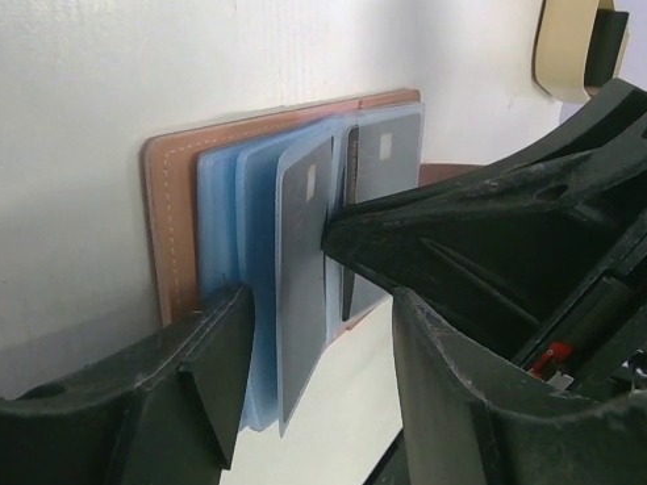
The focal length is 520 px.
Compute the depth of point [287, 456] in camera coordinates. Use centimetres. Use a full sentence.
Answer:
From the viewpoint of this photo, point [287, 456] is 22.1 centimeters away.
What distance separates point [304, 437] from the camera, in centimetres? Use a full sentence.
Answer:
Relative to the camera, point [304, 437] sits at a depth of 23.1 centimeters.
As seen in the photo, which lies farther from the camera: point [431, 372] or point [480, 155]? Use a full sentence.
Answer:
Depth comparison of point [431, 372] and point [480, 155]: the farther is point [480, 155].
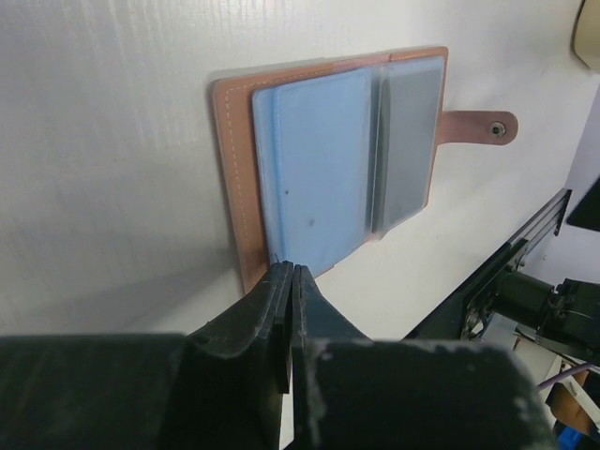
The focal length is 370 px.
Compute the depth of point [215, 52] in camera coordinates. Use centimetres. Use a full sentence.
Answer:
From the viewpoint of this photo, point [215, 52] is 12.0 centimeters away.
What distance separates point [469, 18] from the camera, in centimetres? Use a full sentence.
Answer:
Relative to the camera, point [469, 18] sits at a depth of 22.3 centimeters.
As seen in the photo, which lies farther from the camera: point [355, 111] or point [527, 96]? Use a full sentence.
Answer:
Depth comparison of point [355, 111] and point [527, 96]: the farther is point [527, 96].
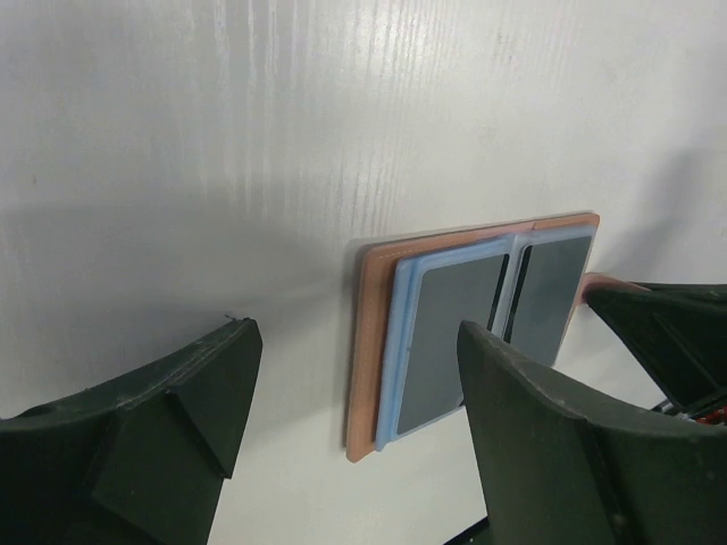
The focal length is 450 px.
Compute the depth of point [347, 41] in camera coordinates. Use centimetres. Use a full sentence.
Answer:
From the viewpoint of this photo, point [347, 41] is 13.1 centimeters away.
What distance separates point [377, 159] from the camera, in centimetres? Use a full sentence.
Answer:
Relative to the camera, point [377, 159] sits at a depth of 15.4 centimeters.
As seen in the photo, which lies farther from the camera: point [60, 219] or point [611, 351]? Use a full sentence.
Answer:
Depth comparison of point [60, 219] and point [611, 351]: the farther is point [611, 351].
